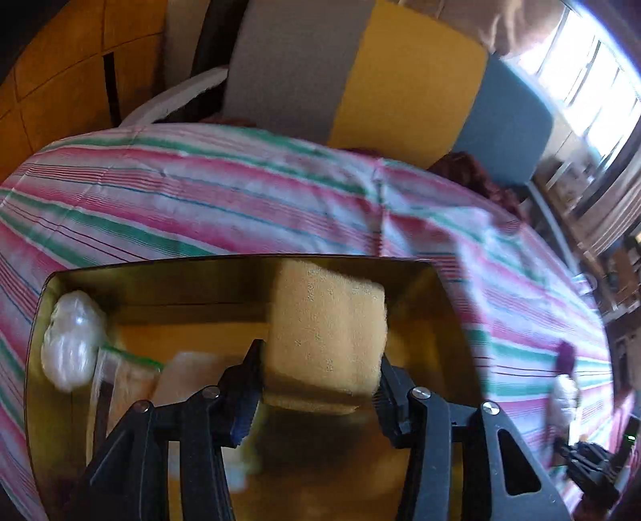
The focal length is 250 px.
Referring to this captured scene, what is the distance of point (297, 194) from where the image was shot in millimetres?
230

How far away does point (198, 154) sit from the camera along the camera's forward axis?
23.2cm

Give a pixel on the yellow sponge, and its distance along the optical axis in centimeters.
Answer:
[327, 337], 8.0 centimeters

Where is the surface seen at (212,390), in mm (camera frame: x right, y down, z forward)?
(-34, 38, 72)

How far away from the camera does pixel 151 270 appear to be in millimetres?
116

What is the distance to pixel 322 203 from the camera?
0.752 feet

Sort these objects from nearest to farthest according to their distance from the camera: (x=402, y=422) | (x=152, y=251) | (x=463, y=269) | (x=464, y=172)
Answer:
(x=402, y=422) < (x=152, y=251) < (x=463, y=269) < (x=464, y=172)

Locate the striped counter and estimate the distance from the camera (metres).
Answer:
[200, 200], 0.204 metres

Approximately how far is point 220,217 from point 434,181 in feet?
1.027

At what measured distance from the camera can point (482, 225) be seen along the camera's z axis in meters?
0.278

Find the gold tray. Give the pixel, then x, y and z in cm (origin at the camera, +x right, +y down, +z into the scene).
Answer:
[441,321], at (8.5, 2.8, 14.8)

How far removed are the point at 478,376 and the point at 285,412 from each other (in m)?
0.118

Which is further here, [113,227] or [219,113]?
[219,113]

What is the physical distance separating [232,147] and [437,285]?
0.257 metres

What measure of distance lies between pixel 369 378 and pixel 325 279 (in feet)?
0.137

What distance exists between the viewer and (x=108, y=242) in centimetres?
16.3

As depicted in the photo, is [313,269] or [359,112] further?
[359,112]

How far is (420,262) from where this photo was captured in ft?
0.476

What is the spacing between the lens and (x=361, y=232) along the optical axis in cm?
21.8

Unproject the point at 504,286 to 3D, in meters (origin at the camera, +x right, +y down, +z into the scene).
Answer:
(0.238, 0.009, 0.242)
